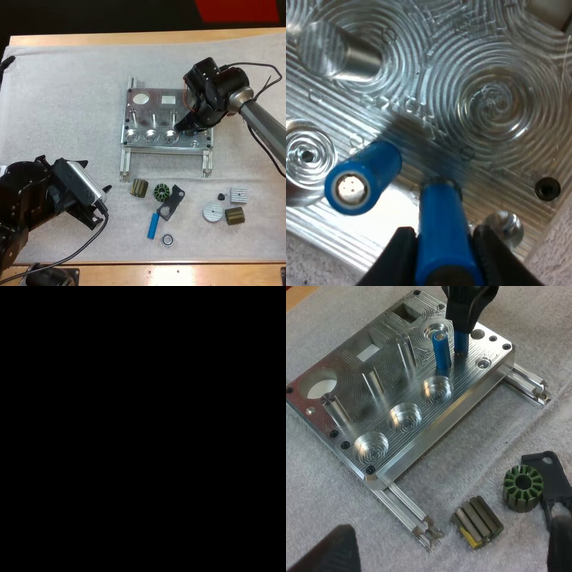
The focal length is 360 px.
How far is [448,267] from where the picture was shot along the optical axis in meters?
0.09

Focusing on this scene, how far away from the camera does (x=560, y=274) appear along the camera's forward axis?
22.1cm

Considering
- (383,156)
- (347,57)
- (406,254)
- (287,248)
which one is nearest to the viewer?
(406,254)

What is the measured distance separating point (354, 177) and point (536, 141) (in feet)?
0.26

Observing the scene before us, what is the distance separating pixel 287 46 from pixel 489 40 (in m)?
0.08

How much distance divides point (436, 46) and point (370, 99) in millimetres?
35

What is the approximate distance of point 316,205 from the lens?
164mm

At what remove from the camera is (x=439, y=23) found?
0.15 m

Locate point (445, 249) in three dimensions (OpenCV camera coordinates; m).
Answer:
(0.004, 0.027, 0.091)

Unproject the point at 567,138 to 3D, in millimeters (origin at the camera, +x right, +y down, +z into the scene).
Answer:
(57, -2, 152)

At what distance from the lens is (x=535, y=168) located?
15.5 centimetres

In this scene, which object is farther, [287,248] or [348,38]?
[287,248]

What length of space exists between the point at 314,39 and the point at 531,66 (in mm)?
85

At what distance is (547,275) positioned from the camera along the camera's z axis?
0.22m

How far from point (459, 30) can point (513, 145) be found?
5.3 cm

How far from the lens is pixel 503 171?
15.6cm

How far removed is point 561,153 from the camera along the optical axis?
0.502 feet

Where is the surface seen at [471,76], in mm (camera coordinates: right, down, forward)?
(17, -28, 151)

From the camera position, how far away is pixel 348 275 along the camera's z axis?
231 mm

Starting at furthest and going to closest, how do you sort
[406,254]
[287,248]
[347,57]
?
[287,248]
[347,57]
[406,254]

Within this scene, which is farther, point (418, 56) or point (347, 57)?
point (418, 56)

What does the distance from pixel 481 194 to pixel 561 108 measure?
0.05 meters

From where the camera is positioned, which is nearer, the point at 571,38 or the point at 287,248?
the point at 571,38
